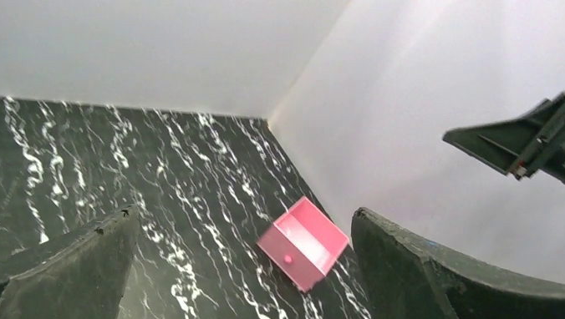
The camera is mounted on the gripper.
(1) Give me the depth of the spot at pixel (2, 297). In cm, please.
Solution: Roughly 6.3 cm.
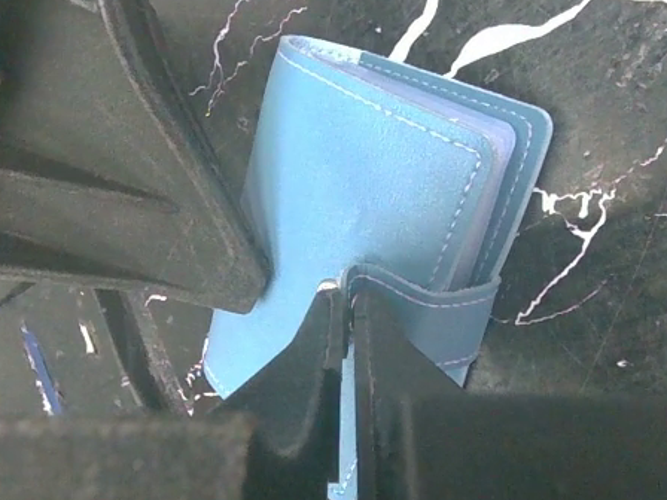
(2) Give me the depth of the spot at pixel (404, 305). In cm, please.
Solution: Roughly 14.6 cm.
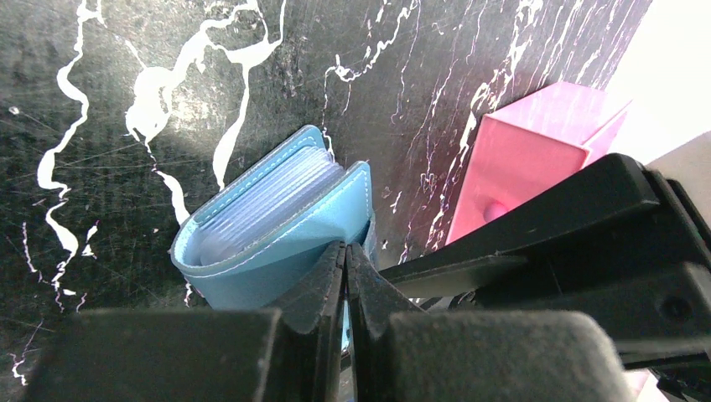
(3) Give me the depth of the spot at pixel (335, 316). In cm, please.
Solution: Roughly 8.1 cm.
